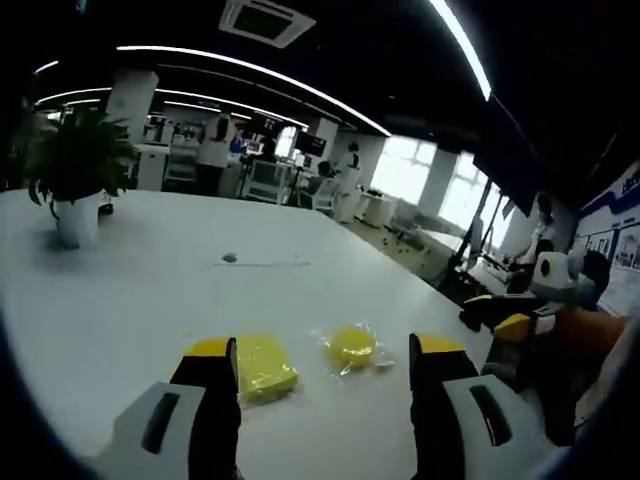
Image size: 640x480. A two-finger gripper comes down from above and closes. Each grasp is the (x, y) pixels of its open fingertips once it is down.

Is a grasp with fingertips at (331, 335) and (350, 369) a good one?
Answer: Yes

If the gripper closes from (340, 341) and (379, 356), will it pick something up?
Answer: No

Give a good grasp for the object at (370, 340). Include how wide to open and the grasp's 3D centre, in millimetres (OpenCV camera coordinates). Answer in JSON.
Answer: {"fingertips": [[329, 339], [372, 359]], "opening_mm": 90, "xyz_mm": [49, 200, 347]}

